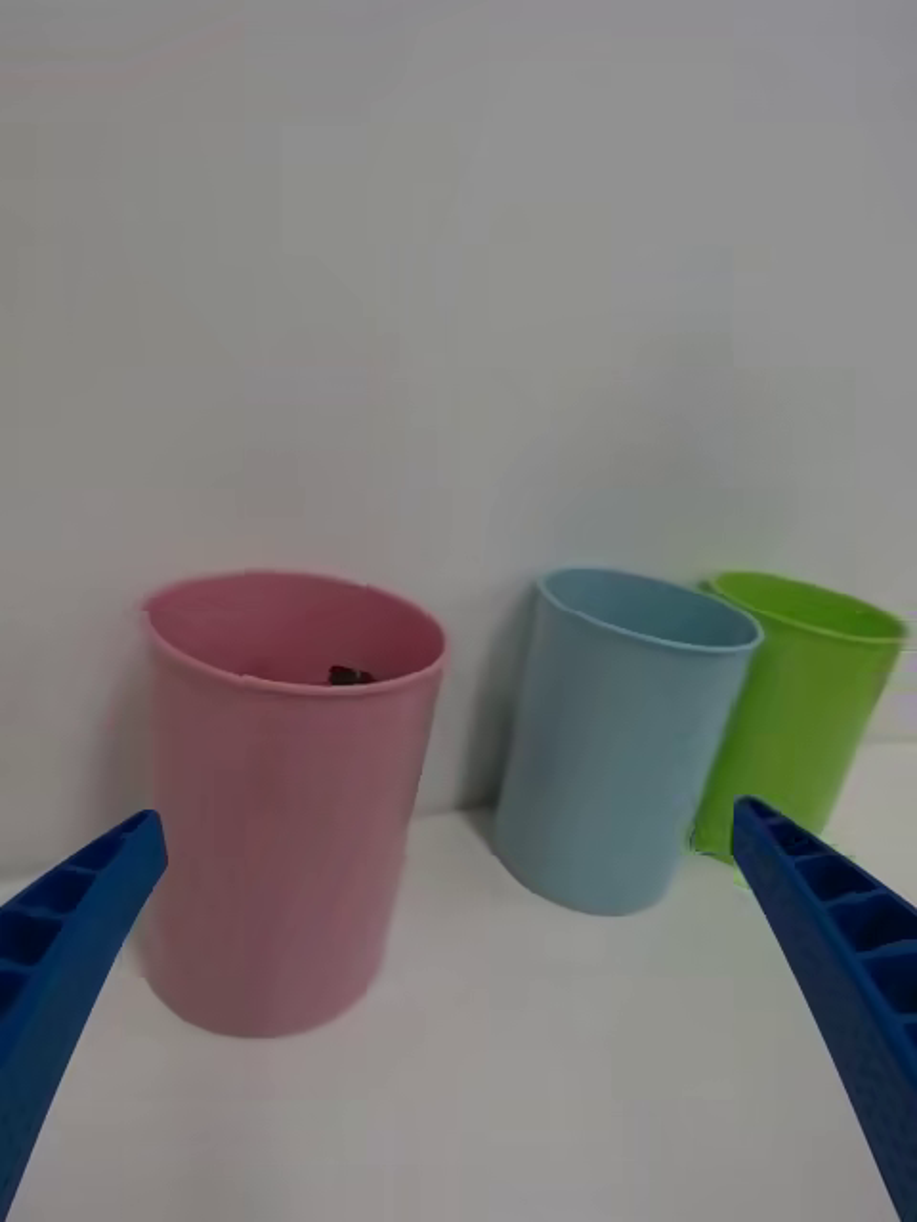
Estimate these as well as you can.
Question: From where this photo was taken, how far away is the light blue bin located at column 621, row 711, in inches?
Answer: 19.6

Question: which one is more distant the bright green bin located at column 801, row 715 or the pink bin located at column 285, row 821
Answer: bright green bin

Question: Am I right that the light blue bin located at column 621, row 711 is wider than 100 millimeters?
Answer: yes

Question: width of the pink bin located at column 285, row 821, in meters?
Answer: 0.133

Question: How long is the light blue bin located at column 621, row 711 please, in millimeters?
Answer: 265

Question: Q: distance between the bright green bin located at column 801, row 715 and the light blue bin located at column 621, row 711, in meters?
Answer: 0.178

